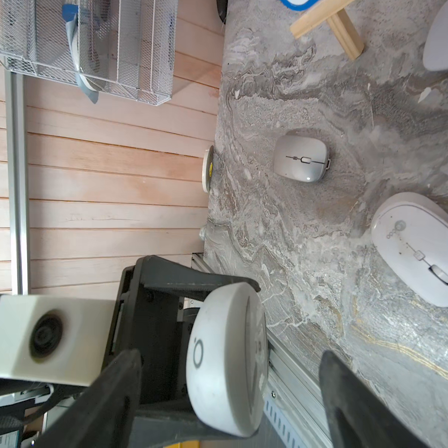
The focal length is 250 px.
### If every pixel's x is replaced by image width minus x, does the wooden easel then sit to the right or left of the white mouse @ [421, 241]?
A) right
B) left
A

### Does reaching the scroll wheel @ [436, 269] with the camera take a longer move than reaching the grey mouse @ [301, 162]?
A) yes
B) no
B

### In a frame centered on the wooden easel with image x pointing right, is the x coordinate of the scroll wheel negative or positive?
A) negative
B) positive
B

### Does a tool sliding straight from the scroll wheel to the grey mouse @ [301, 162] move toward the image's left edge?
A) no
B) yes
B

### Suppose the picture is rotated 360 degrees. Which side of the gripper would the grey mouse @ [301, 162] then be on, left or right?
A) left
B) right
B

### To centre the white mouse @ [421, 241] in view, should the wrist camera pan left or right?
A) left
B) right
B

